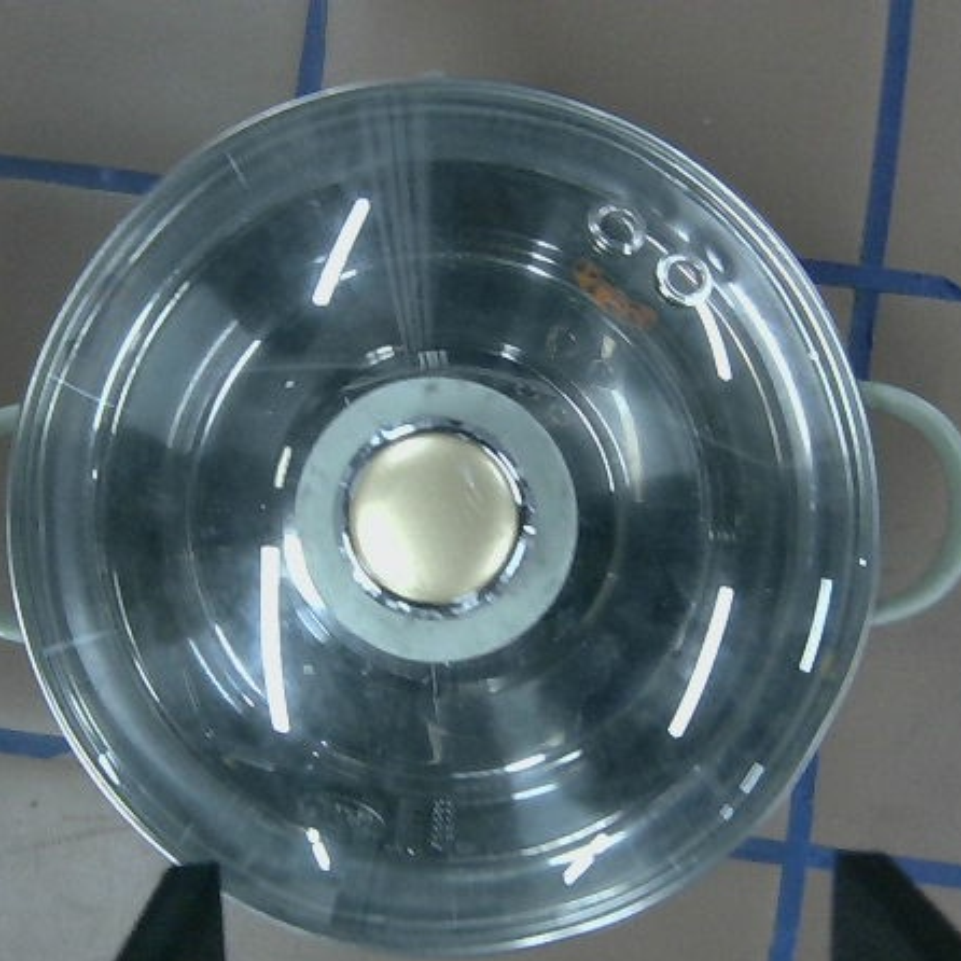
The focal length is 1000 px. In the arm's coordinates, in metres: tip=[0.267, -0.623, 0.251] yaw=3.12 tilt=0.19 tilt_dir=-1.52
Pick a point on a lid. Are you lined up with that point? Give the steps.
Lid: pixel (444, 522)
Going straight down, the gripper lands at: (488, 703)
Offset right in the picture ≈ -0.011 m
Offset up in the picture ≈ 0.062 m
Picture right, in the arm's axes = (cos(yaw), sin(yaw)) = (cos(3.12), sin(3.12)) = (-1.000, 0.022)
Picture up, in the arm's axes = (-sin(yaw), cos(yaw)) = (-0.022, -1.000)
Move = offset right × picture right + offset up × picture up = -0.011 × (-1.000, 0.022) + 0.062 × (-0.022, -1.000) = (0.010, -0.062) m
Target = tip + move = (0.267, -0.623) + (0.010, -0.062) = (0.277, -0.685) m
Distance to move = √(0.010² + (-0.062)²) = 0.063 m
Lined up (within 0.02 m)? 0.063 ≥ 0.02, so no
